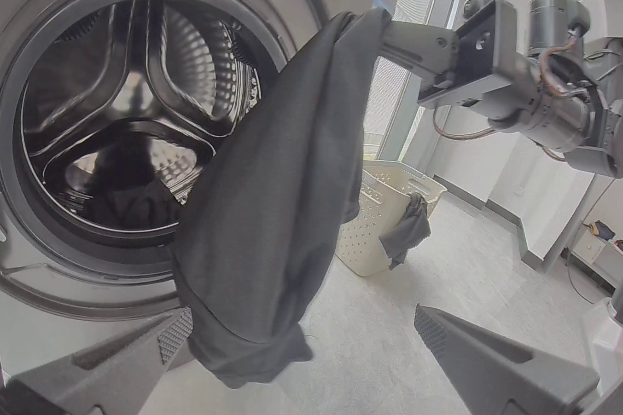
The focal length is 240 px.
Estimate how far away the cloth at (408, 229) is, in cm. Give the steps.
Physical size: about 19.1 cm
Opposite edges: (389, 257), (427, 204)
Size in the image = sqrt((427 - 389)^2 + (257 - 204)^2) = 65 px
Depth = focal length * physical size / size in the image = 240 * 19.1 / 65 = 70.5 cm
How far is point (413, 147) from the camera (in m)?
2.08
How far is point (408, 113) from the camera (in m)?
1.90
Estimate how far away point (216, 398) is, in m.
0.33
